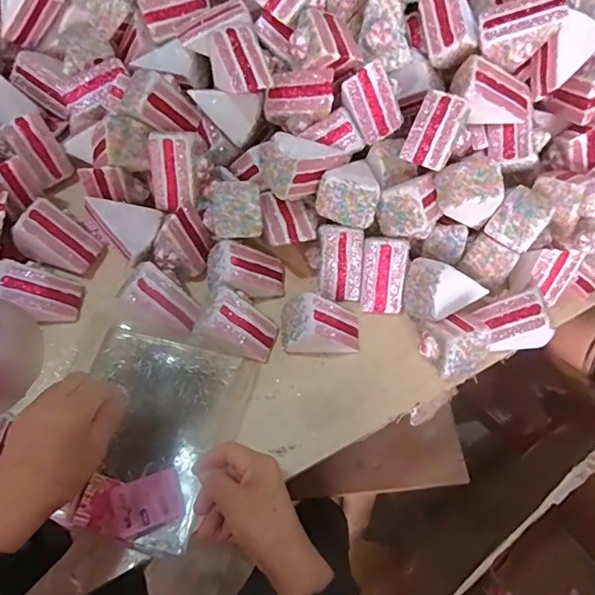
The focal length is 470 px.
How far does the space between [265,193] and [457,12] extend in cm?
31.3

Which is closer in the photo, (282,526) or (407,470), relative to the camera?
(282,526)

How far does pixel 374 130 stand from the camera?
55.0 cm

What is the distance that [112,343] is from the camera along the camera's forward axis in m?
0.542

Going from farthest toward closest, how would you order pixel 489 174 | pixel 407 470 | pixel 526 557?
pixel 526 557 → pixel 407 470 → pixel 489 174

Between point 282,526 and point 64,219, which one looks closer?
point 282,526

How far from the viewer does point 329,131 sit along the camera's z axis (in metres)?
0.551

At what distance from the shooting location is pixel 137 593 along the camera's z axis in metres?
0.730

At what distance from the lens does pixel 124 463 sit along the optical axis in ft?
1.565

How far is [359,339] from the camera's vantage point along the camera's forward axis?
56.2 centimetres

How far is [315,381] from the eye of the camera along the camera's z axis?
0.537m

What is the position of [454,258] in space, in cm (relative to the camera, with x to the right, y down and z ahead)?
(19.6, -4.9, 58.3)

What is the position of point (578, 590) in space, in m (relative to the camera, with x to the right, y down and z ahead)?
(0.710, 0.742, 1.183)

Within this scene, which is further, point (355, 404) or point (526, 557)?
point (526, 557)

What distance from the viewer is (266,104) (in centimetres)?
56.1

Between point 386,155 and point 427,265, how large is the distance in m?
0.145

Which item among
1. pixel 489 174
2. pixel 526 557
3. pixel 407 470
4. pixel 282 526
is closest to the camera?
pixel 282 526

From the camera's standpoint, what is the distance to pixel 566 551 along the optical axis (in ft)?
3.741

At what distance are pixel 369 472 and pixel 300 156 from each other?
52.0 cm

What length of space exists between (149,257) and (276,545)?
1.131ft

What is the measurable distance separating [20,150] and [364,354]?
0.486 meters

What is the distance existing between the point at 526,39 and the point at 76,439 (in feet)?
2.028

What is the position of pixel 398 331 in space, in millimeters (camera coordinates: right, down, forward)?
(122, 41, 568)
